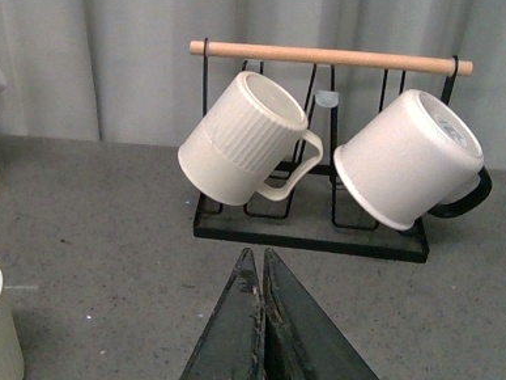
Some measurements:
1. Using clock directions with 12 straight ahead, is the smooth mug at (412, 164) nearer 3 o'clock or 9 o'clock for someone in front of the camera facing it?
9 o'clock
2. With the camera held level facing south, which way from centre lies the smooth mug, east or west?
west
